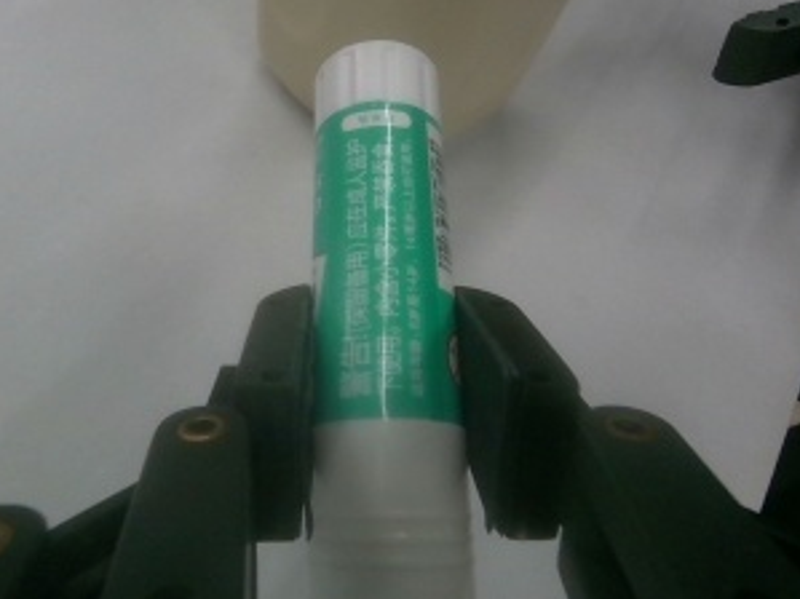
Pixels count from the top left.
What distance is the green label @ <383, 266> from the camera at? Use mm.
Depth: 92 millimeters.
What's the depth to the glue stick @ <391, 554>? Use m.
That's 0.078 meters.
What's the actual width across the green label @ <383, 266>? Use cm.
About 2.1 centimeters across.
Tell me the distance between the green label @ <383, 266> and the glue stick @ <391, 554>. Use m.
Somewhere around 0.042 meters.
